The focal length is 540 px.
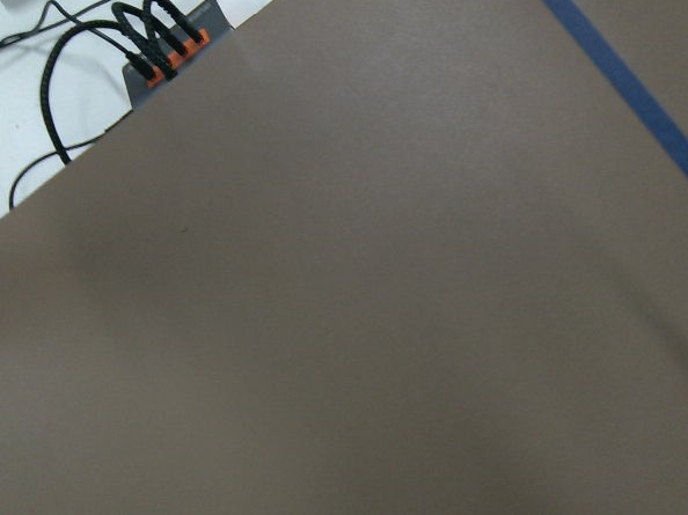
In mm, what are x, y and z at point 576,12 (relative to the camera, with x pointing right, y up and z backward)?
(108, 115, -249)

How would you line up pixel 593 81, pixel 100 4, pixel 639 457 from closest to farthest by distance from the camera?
pixel 639 457, pixel 593 81, pixel 100 4

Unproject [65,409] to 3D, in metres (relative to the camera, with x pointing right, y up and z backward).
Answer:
(-0.154, -0.084, -0.298)

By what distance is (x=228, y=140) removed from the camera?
0.957ft

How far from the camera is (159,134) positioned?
0.30m

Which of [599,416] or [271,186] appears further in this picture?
[271,186]

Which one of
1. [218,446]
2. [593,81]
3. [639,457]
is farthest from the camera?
[218,446]

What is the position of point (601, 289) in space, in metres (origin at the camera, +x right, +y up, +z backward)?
(0.112, -0.014, -0.230)

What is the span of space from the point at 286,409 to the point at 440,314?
8.8 cm

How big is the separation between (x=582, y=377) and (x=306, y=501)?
138 millimetres

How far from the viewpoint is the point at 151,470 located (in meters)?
0.28

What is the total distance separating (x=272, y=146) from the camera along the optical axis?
0.28 metres

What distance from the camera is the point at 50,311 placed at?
31.0 centimetres

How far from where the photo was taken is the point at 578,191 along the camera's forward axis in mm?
238

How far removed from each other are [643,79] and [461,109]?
0.08m

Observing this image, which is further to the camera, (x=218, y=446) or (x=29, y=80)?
(x=29, y=80)

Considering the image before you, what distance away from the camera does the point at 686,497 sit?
211mm

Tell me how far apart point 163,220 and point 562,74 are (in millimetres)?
216

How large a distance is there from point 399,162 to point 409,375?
0.337 feet

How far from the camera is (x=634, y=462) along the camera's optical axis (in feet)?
0.72

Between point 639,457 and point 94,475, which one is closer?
point 639,457

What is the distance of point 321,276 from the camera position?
0.877ft

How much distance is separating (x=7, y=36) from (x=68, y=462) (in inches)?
15.57
